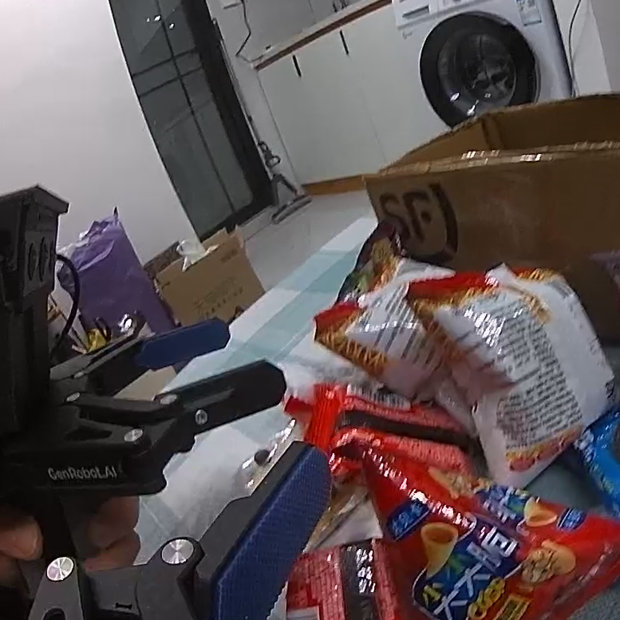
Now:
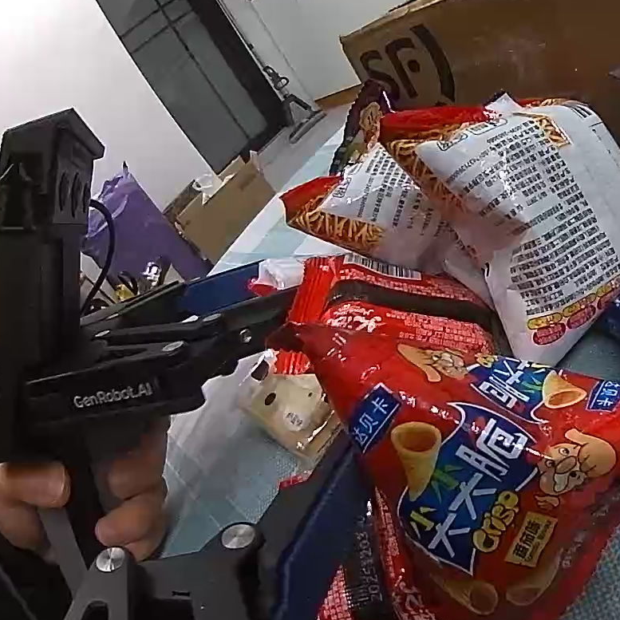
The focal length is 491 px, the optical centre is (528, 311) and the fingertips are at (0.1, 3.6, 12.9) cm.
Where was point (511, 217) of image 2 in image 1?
[503, 375]
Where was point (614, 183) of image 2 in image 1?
[582, 353]
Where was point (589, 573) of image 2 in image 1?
out of view
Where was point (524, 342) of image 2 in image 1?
[501, 468]
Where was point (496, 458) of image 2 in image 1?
[493, 554]
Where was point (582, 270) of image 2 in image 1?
[552, 418]
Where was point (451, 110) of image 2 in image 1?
[459, 275]
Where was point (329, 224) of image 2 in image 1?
[349, 347]
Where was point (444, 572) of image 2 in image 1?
out of view
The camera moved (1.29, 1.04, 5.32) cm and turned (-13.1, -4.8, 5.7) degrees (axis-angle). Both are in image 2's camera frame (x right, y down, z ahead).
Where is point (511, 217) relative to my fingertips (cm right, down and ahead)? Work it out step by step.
Same point in image 1: (503, 375)
Lens distortion: small
With the camera's turn undone = (503, 375) rotated by (13.1, 4.8, -5.7) degrees = (545, 262)
Disparity in y = 262 − 217 = 45 px
Pixels from centre = 262 − 311 = -49 px
Depth = (focal length × move down − pixels from centre × move ahead) / disparity = (491 × 1.04 − (-49) × 5.32) / 45 = (510.64 − (-260.68)) / 45 = 771.32 / 45 = 17.1 cm
Right of the camera = (x − centre x) × depth / focal length = (511 − 528) × 17.1 / 491 = -0.6 cm
Down from the camera = (y − centre y) × depth / focal length = (217 − 311) × 17.1 / 491 = -3.3 cm
From the fingertips = (right, down, depth) − fingertips = (-0.6, -3.3, 17.1) − (0.1, 3.6, 12.9) = (-0.7, -6.9, 4.2) cm
Between the fingers? no
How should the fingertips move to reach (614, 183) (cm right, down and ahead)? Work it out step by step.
Same point in image 1: (582, 353)
Lens distortion: too large to triangulate
Depth ≈ 17.4 cm
Right of the camera ≈ 3.2 cm
Down from the camera ≈ -4.7 cm
From the fingertips = (right, down, depth) − fingertips = (3.2, -4.7, 17.4) − (0.1, 3.6, 12.9) = (3.1, -8.3, 4.5) cm
Between the fingers? no
